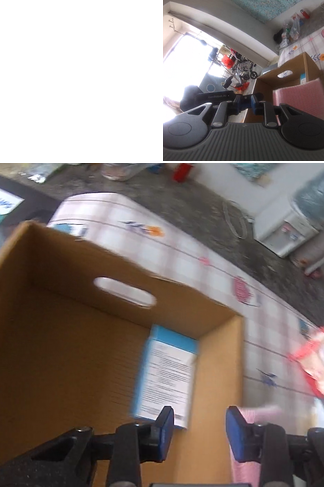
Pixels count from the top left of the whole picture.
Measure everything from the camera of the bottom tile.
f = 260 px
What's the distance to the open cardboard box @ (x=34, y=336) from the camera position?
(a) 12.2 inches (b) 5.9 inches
(a) 12.2 inches

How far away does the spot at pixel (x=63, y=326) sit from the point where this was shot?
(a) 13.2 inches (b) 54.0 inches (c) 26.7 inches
(a) 13.2 inches

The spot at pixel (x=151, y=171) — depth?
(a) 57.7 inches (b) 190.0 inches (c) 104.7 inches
(a) 57.7 inches

